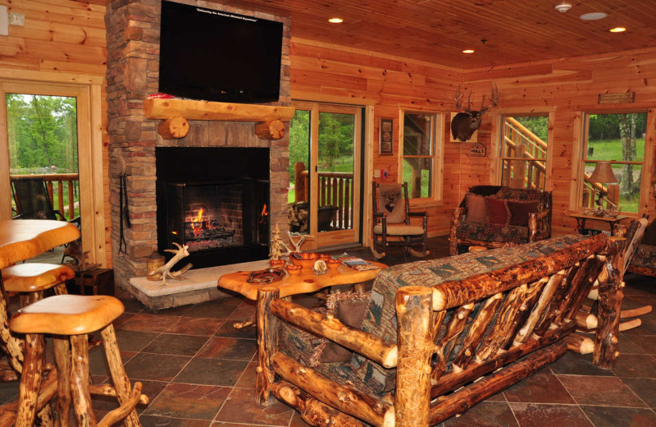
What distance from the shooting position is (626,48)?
6559 millimetres

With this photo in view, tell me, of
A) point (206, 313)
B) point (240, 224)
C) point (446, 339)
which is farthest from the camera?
point (240, 224)

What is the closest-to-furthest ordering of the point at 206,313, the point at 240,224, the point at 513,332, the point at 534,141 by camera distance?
the point at 513,332, the point at 206,313, the point at 240,224, the point at 534,141

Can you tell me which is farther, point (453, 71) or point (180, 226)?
point (453, 71)

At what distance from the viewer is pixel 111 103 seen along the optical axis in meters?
4.91

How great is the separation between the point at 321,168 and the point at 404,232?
1393mm

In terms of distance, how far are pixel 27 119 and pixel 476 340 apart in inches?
176

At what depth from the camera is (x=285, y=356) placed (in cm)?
274

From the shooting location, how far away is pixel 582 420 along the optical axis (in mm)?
2707

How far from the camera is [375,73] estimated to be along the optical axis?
719cm

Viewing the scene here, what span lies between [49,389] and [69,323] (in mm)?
543

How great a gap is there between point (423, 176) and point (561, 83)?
2328mm

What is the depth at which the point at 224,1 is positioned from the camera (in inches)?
191

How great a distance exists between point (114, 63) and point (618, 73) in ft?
19.9

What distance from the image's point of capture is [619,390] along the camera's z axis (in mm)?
3061

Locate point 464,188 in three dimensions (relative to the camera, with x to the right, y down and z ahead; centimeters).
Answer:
(224, -41, 866)

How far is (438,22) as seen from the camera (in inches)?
214

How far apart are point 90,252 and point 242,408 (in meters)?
3.14

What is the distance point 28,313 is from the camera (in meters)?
1.91

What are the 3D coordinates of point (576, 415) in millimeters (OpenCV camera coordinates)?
(1302, 1056, 2766)

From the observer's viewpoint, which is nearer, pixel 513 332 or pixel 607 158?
pixel 513 332

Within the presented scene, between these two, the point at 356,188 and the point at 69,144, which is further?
the point at 356,188

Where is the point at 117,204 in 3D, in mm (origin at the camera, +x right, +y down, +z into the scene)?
(-1985, -81, 4973)
